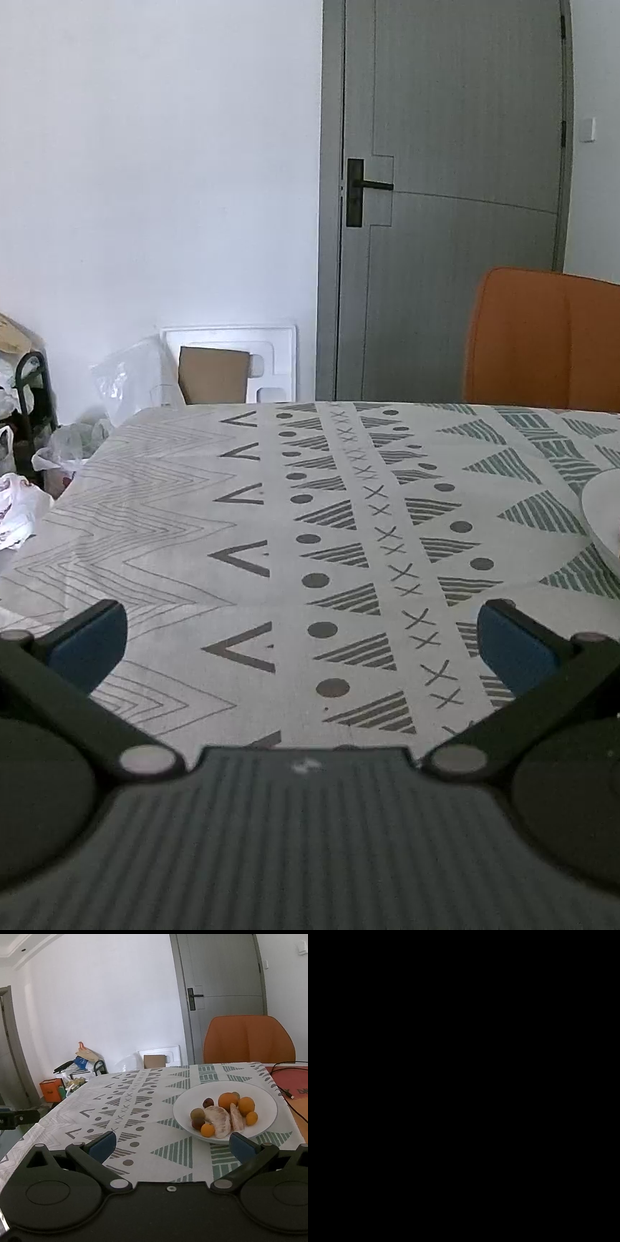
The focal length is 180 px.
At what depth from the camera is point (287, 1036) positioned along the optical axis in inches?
26.25

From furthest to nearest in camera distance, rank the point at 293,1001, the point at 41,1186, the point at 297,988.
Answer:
the point at 293,1001 → the point at 297,988 → the point at 41,1186

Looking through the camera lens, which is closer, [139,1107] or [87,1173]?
[87,1173]

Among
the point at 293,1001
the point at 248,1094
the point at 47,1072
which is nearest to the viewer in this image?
the point at 248,1094

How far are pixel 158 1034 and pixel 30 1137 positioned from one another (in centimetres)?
166.2

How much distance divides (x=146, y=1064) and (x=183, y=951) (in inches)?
51.93

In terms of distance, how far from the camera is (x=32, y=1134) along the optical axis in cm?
42.2

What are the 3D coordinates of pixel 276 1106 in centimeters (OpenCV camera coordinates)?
(22.8, 3.5, 27.2)

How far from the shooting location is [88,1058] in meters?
2.01

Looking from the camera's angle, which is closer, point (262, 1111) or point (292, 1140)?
point (292, 1140)

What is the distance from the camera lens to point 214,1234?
0.105 ft

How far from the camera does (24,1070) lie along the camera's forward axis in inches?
90.73

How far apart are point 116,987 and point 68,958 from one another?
3.044 ft

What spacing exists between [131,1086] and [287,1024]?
1334 mm

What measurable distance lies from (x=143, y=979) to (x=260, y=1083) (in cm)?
168.9

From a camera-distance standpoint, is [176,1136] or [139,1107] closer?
[176,1136]

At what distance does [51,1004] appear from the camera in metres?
1.96

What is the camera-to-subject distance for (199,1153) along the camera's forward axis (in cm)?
28.0

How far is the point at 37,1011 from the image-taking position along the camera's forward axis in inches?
80.71

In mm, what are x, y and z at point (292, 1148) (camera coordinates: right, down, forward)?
(231, 104, 217)

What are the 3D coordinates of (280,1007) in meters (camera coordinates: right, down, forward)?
(1.062, -0.707, 1.115)

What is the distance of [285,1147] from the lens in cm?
22.8

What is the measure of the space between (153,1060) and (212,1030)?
117.6 cm
